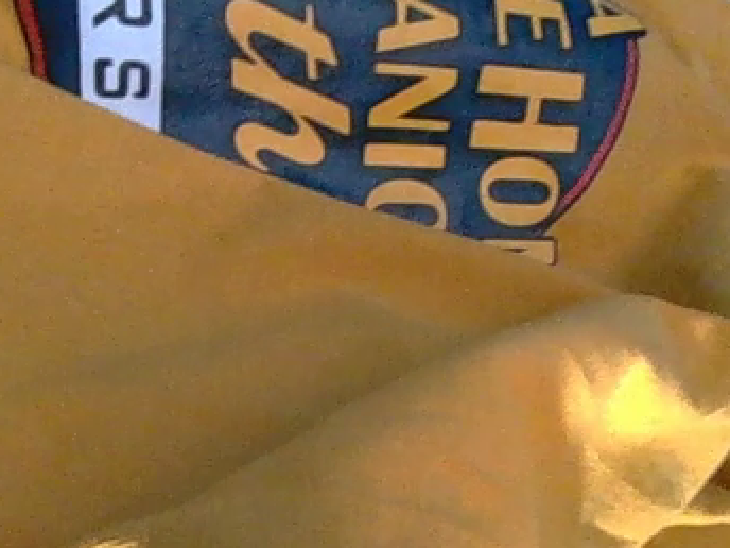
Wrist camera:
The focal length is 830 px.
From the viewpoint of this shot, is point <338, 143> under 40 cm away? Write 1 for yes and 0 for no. 1
